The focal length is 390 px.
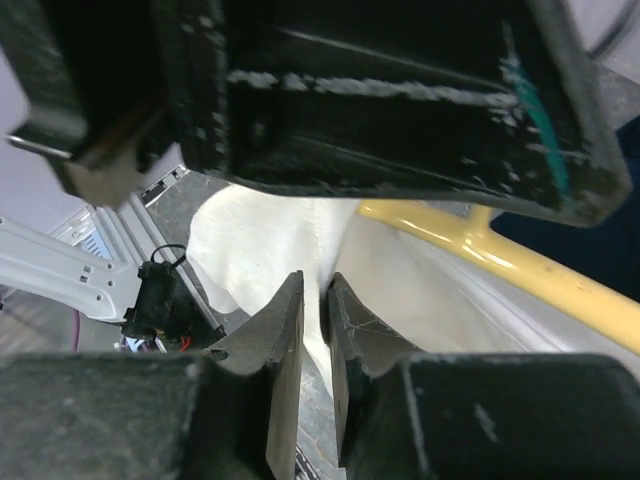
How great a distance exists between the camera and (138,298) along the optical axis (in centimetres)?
44.0

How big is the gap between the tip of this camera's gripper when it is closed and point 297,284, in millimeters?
23

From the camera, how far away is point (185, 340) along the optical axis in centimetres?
54.6

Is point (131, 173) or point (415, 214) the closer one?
point (131, 173)

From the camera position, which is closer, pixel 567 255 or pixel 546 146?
pixel 546 146

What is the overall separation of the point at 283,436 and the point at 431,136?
61mm

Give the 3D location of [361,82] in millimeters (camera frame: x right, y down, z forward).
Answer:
(7, -26, 65)

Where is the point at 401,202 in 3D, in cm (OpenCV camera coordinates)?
(2.3, -1.1, 10.9)

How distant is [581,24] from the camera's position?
1.972 feet

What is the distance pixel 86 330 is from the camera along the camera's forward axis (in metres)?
0.60

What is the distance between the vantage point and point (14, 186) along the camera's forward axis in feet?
1.98

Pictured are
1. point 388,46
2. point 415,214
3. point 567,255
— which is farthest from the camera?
point 567,255

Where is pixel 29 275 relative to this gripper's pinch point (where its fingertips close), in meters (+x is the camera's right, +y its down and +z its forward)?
(-0.258, 0.014, 0.196)

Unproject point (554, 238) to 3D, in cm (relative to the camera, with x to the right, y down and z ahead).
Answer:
(28.7, -0.3, 47.4)

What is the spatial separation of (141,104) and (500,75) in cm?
5.8

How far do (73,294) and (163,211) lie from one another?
0.31 m

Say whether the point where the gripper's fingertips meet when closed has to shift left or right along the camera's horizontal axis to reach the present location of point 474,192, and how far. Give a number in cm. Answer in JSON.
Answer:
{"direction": "right", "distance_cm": 3.4}

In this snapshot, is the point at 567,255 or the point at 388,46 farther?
the point at 567,255

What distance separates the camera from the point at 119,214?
27.05 inches

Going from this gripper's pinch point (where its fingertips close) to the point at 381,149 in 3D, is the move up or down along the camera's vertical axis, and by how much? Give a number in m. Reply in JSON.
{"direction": "up", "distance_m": 0.035}

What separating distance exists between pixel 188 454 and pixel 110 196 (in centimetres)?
4.5

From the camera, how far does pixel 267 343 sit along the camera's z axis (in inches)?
3.25

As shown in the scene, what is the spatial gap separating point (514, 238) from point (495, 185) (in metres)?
0.47

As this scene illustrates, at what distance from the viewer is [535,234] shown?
0.48 meters

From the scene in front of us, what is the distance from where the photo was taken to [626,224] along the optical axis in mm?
430

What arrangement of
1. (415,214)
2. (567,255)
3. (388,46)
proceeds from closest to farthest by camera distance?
(388,46) → (415,214) → (567,255)

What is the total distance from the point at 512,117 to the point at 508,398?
52 millimetres
